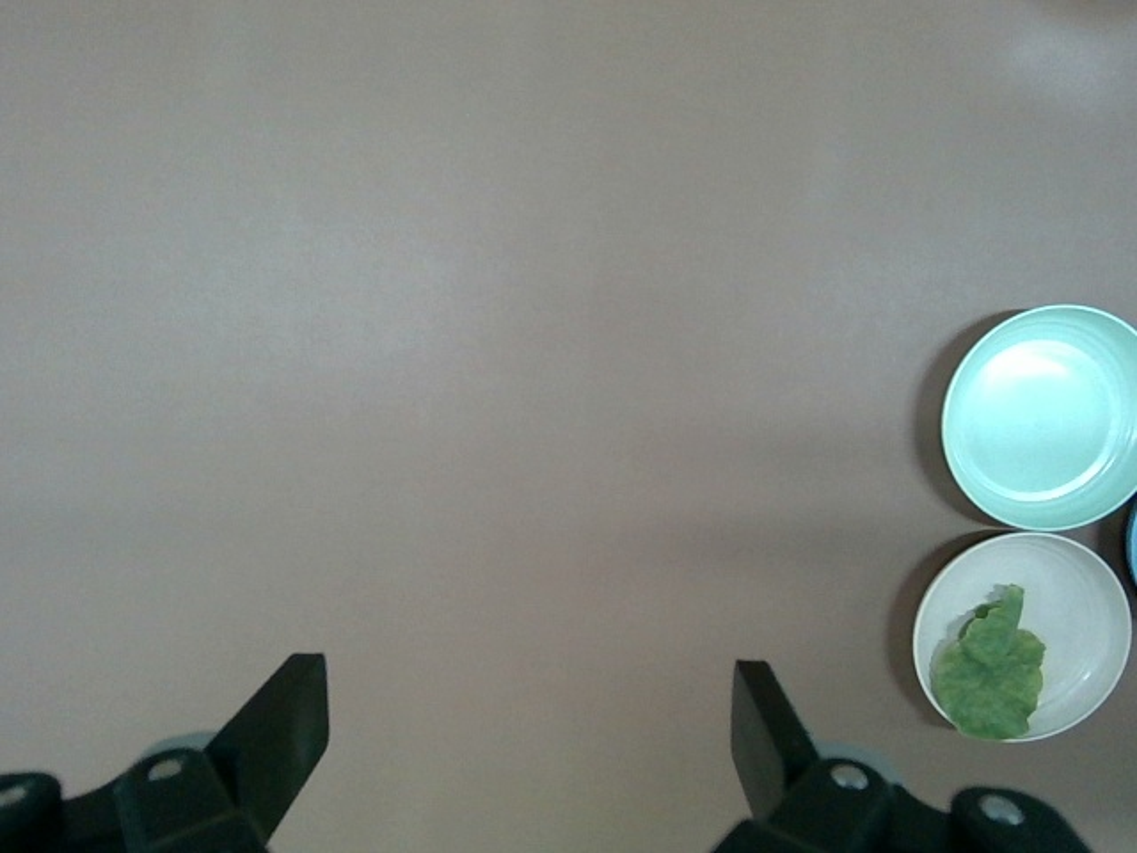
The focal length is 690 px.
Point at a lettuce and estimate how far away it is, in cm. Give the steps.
Position in the image: (990, 670)
Opposite edges: (981, 738), (995, 588)
Span in the image = √((995 - 981)² + (738 - 588)²) = 151 px
Real span ≈ 13.7 cm
Distance from the camera = focal length × real span / span in the image = 690 × 13.7 / 151 = 62.6 cm
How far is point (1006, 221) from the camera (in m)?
0.599
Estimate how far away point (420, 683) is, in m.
0.642
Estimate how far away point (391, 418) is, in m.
0.615
